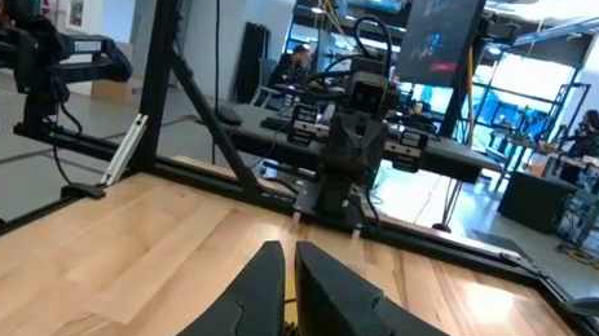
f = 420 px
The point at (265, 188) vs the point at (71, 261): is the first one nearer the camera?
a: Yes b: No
b
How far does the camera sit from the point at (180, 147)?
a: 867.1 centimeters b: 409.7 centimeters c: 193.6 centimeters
b
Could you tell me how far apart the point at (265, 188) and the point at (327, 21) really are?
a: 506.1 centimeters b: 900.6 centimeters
a
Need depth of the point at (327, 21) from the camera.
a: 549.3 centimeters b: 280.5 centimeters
a
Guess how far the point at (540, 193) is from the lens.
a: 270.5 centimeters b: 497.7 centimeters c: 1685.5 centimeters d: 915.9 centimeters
b
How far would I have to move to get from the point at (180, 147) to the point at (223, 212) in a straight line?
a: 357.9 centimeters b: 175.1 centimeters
a
